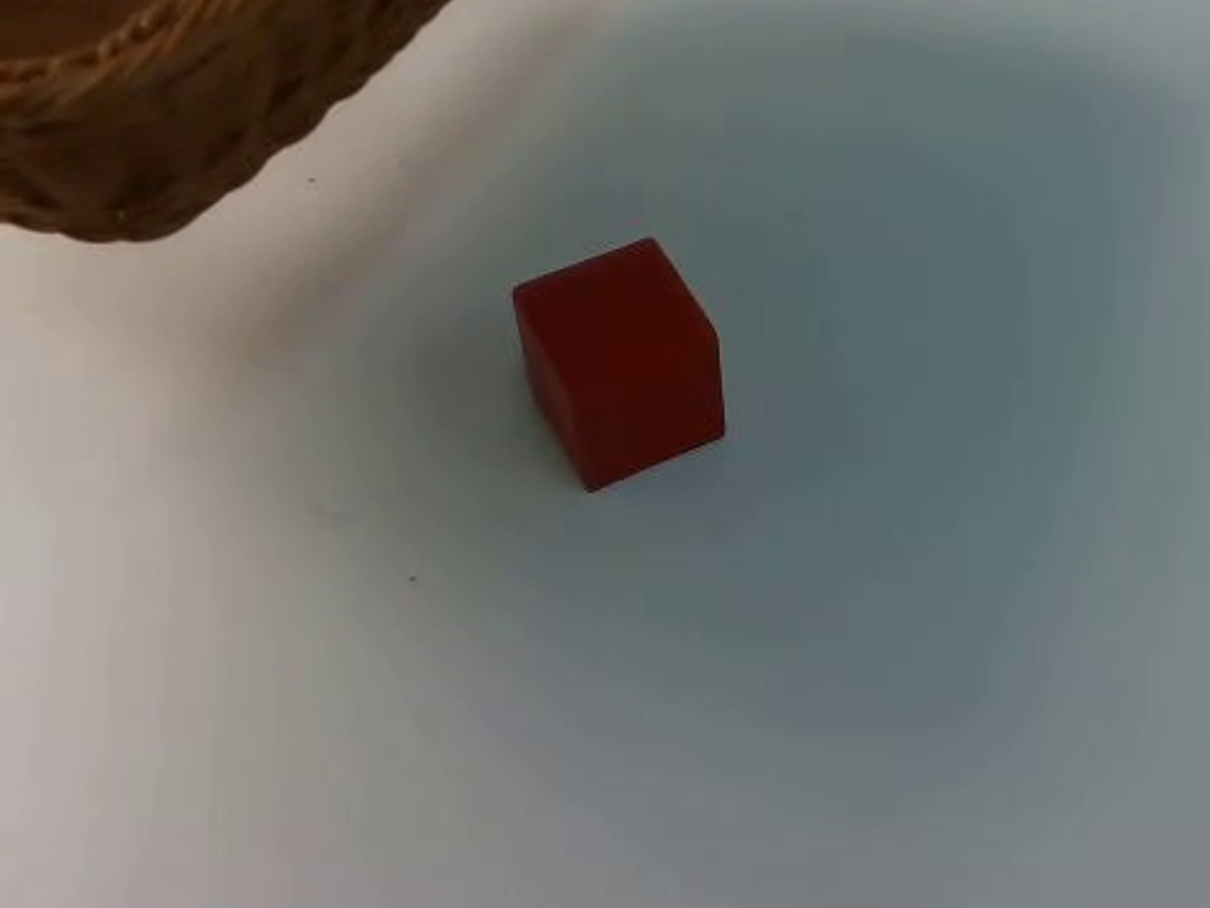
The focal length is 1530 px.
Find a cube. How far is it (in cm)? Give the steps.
Location: (622, 363)
Edges: (583, 263), (664, 461)
Span in the image = √((664 - 583)² + (461 - 263)²) = 214 px
True span ≈ 6.9 cm
Distance from the camera = focal length × true span / span in the image = 1530 × 6.9 / 214 = 49.3 cm
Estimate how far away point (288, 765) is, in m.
0.426
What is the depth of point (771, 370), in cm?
52.5
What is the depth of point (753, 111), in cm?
61.8
